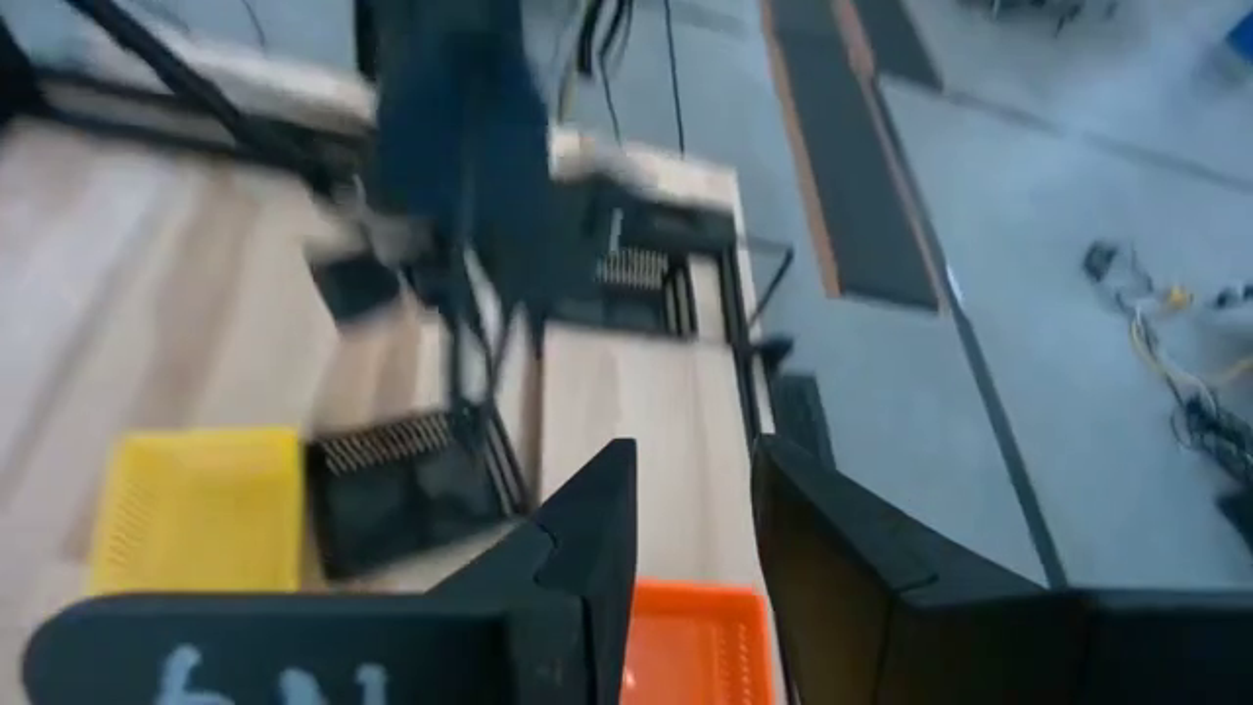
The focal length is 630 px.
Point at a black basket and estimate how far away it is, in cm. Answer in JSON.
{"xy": [416, 482], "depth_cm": 53.4}
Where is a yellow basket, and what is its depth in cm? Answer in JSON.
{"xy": [202, 502], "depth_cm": 47.5}
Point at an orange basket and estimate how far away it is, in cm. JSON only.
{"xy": [697, 643], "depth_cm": 48.0}
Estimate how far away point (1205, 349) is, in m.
2.630
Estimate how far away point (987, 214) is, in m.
2.731
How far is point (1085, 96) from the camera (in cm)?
374.0
